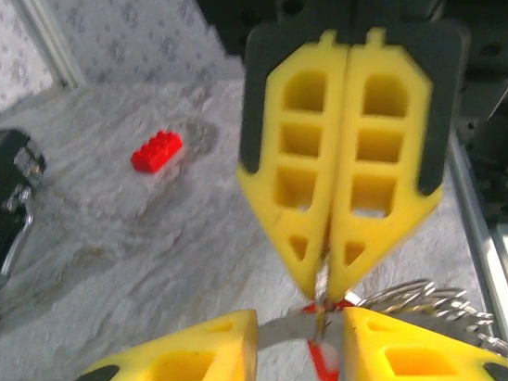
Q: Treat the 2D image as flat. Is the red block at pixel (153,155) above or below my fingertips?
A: In the 2D image, the red block at pixel (153,155) is above the fingertips.
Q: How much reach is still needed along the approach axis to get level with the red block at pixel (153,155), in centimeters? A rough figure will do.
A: About 35 centimeters.
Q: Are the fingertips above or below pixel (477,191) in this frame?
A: In the frame, the fingertips are below pixel (477,191).
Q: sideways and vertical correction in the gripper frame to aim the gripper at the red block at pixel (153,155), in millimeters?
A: It's 176 millimeters to the left and 78 millimeters down.
